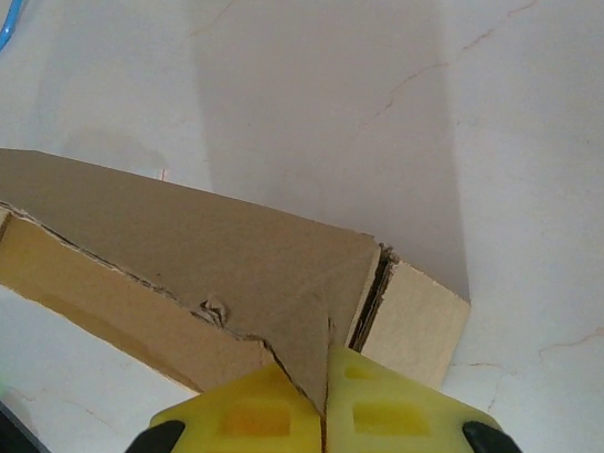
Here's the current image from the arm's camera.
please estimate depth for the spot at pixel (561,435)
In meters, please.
0.20m, roughly.

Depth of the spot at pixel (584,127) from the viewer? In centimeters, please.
It's 21cm away.

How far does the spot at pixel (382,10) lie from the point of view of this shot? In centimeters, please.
It's roughly 27cm from the lens.

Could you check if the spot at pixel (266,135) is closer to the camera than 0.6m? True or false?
true

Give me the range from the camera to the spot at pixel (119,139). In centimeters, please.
Looks like 38cm.

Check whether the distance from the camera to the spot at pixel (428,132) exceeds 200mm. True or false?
true

